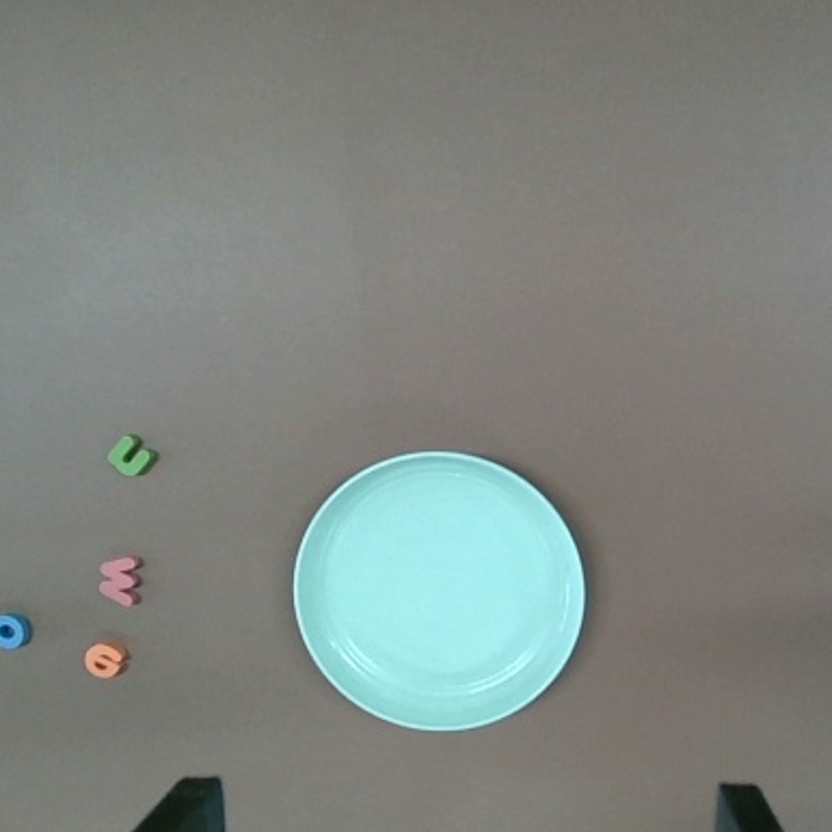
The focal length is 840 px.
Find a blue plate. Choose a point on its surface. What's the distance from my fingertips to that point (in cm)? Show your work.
Where the fingertips would meet: pixel (477, 802), depth ≈ 16.4 cm
Blue plate: pixel (437, 580), depth ≈ 59.1 cm
Forward = object depth − fingertip depth = 59.1 − 16.4 = 42.7 cm
Right of the fingertips ≈ -5.6 cm
Down from the fingertips ≈ -0.2 cm
Total distance = √(forward² + right² + down²) = √(42.7² + (-5.6)² + (-0.2)²) = 43.1 cm
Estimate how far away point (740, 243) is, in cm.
55.1
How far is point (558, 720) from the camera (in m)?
0.615
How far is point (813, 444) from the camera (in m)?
0.575
